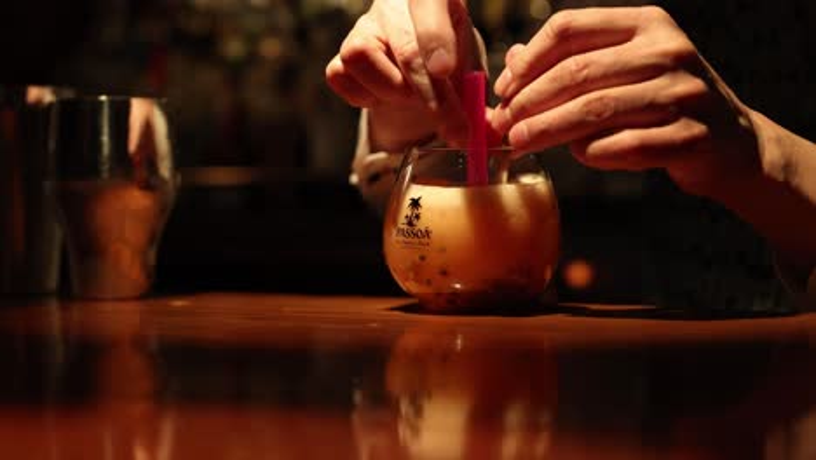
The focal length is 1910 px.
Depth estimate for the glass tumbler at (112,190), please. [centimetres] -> 112.1 centimetres
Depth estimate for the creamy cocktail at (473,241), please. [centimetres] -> 99.0 centimetres
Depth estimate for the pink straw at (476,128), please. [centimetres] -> 99.0 centimetres
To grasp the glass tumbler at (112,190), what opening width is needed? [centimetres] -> 7.1 centimetres
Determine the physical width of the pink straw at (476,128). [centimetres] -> 0.7 centimetres
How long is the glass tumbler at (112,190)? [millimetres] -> 120 millimetres
